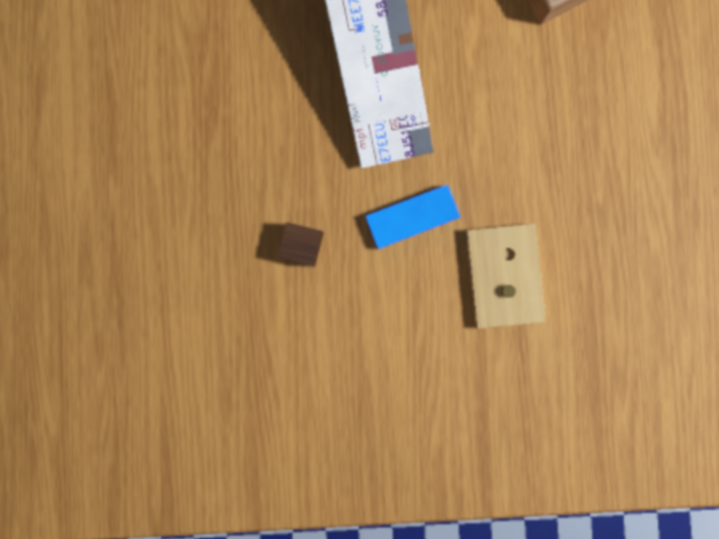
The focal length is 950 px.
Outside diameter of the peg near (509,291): 1 cm
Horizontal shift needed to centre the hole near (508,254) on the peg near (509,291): 3 cm
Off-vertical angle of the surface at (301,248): 90°
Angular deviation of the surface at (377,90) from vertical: 63°
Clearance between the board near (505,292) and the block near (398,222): 1 cm
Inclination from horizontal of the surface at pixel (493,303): 1°
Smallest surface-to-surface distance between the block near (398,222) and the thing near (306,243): 3 cm
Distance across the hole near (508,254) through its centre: 1 cm
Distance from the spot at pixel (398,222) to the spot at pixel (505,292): 9 cm
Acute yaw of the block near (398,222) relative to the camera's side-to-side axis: 21°
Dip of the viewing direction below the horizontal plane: 89°
